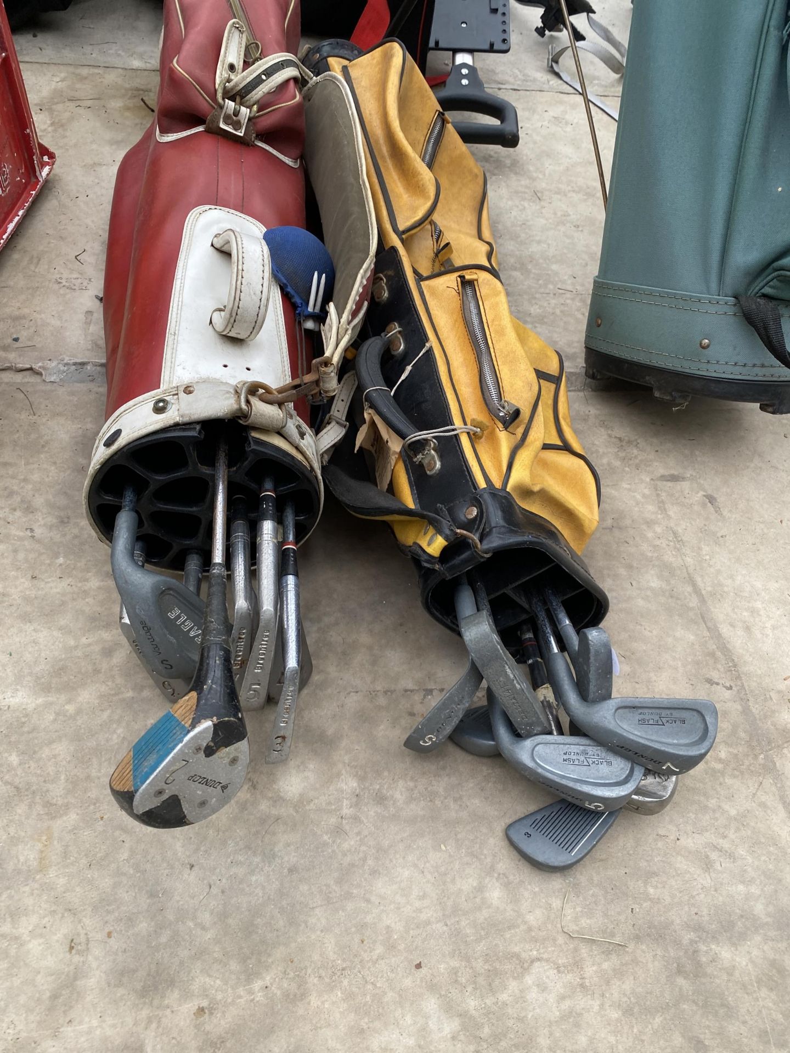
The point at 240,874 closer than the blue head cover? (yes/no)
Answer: Yes.
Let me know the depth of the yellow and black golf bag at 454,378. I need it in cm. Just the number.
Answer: 122.3
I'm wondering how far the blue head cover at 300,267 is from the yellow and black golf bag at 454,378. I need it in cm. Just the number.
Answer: 18.7
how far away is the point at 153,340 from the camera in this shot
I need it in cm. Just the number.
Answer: 111.9
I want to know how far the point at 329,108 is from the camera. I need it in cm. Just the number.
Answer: 141.9
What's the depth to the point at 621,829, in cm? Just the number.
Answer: 110.3
